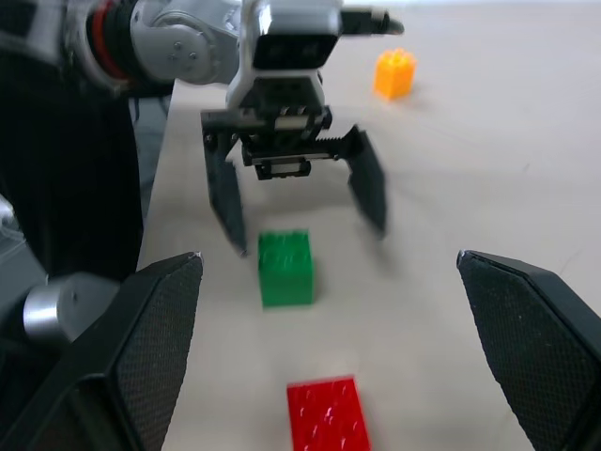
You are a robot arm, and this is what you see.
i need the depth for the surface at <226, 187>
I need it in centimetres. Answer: 21.1 cm, roughly.
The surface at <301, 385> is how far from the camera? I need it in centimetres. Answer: Roughly 15.5 cm.
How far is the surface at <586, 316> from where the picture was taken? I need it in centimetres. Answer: The camera is 6.5 cm from the surface at <586, 316>.
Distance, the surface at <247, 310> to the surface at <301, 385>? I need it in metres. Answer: About 0.077 m, straight-line.
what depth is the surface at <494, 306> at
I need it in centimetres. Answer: 8.4 cm, roughly.
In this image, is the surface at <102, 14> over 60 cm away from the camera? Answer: no
